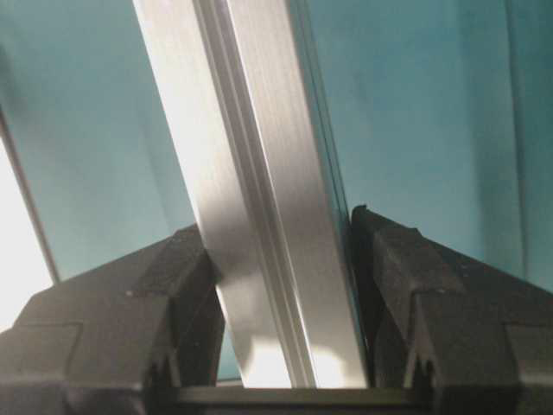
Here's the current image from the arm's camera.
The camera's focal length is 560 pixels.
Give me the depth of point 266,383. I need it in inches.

5.5

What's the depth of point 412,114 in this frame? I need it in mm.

490

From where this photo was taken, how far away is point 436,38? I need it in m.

0.466

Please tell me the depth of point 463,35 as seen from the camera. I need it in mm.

460

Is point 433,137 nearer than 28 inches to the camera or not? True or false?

true

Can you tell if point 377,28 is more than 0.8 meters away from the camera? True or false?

false

